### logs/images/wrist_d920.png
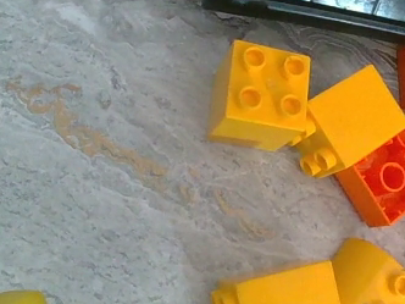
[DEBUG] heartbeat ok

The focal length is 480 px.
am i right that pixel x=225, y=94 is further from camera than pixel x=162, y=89 no
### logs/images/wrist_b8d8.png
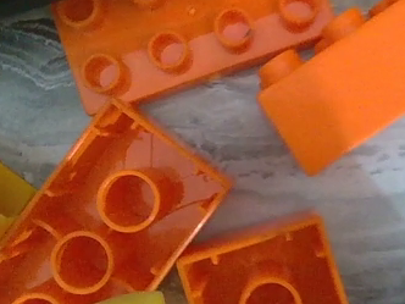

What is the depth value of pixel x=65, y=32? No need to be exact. about 5 in
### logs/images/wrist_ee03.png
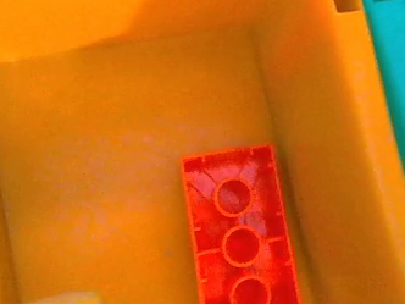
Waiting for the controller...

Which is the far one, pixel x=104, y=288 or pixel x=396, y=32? pixel x=104, y=288
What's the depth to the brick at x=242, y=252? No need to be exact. about 6 in
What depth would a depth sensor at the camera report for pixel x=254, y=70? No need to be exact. about 7 in
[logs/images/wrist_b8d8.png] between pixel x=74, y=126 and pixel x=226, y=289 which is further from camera pixel x=74, y=126
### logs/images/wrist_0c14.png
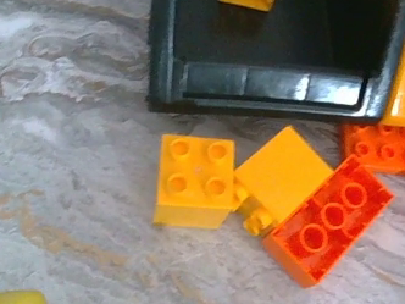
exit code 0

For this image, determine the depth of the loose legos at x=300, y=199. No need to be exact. about 9 in
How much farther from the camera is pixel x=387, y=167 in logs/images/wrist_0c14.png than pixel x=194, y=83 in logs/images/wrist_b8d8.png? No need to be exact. 5 in
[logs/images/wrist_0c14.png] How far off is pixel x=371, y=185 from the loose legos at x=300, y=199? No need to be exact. about 2 in
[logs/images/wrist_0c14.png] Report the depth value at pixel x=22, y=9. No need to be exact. about 11 in
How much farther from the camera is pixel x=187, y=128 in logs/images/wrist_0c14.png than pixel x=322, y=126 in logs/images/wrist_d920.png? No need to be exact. 3 in
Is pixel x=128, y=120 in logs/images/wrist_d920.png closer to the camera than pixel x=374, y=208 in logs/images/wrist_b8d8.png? no
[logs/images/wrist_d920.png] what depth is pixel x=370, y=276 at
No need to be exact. about 8 in
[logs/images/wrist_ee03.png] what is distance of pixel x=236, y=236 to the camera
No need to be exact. about 6 in
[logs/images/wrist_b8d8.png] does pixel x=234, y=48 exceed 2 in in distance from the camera yes
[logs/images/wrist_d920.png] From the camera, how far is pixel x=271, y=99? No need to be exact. about 7 in
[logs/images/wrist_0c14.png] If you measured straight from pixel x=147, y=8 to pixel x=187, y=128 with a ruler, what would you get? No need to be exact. about 3 in
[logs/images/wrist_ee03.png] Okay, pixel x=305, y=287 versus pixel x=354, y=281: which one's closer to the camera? pixel x=354, y=281
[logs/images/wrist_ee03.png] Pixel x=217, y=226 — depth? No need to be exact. about 6 in
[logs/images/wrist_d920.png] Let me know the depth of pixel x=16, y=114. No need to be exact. about 8 in
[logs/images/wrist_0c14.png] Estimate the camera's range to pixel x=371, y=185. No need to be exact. about 9 in
